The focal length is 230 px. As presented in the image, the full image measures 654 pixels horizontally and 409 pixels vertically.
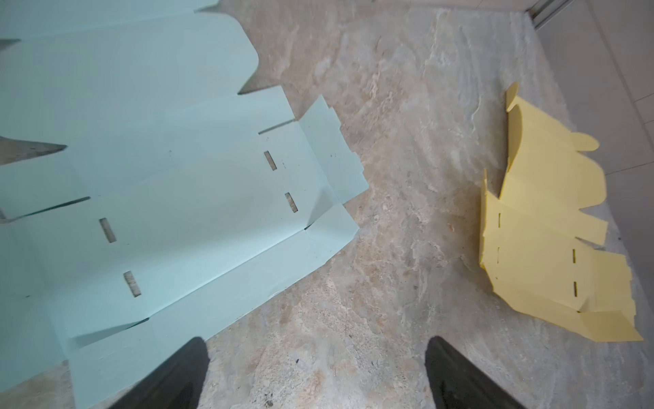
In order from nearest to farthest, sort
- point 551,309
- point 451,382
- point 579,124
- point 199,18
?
point 451,382 < point 199,18 < point 551,309 < point 579,124

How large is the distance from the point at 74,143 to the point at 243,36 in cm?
18.8

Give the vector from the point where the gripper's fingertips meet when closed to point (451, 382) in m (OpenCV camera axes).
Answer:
(0.045, -0.001, -0.020)

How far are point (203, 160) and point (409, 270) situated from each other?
24.0 cm

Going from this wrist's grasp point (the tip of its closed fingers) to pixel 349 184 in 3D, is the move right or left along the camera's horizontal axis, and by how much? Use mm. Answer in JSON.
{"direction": "right", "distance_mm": 38}

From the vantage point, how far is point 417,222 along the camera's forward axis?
0.271 m

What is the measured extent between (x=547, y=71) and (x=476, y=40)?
0.534 ft

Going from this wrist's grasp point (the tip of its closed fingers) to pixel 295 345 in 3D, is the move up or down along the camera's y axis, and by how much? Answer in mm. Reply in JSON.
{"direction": "down", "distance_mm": 59}

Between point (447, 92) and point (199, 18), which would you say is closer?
point (199, 18)

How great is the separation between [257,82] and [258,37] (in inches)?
2.18

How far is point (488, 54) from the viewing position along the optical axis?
371mm

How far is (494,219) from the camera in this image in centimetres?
30.1

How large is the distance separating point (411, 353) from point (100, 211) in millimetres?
314

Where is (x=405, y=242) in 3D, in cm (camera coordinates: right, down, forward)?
(10.2, 2.7, 26.1)

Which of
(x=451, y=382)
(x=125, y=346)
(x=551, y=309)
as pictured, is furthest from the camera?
(x=551, y=309)

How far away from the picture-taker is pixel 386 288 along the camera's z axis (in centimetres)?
24.4

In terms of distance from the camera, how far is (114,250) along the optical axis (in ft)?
0.606

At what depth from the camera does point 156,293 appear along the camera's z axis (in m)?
0.187

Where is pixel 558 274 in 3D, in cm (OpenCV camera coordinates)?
(34.0, 7.4, 31.9)

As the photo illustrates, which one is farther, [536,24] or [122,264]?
[536,24]

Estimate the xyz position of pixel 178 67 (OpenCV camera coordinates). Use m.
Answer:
(-0.136, -0.139, 0.227)

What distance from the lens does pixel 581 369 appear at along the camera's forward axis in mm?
302

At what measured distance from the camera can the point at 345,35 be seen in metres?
0.294

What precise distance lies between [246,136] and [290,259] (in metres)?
0.125

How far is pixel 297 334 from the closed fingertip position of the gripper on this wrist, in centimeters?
12.8

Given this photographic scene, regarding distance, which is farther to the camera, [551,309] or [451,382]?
[551,309]

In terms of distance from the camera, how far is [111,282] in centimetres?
18.1
